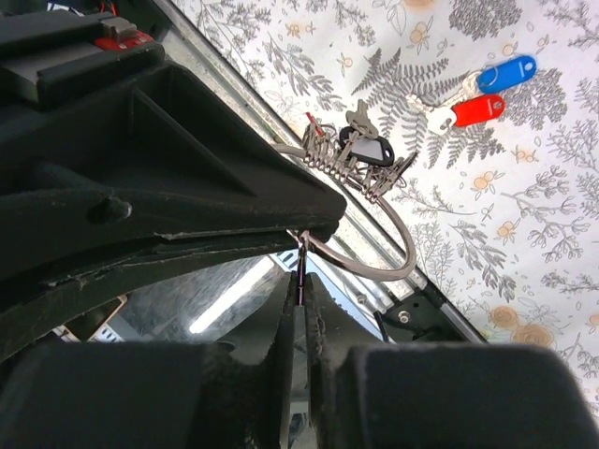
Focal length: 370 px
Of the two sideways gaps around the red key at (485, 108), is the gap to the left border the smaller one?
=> no
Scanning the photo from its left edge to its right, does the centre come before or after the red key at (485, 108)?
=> before
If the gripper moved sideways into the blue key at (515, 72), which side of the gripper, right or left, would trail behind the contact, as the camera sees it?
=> left
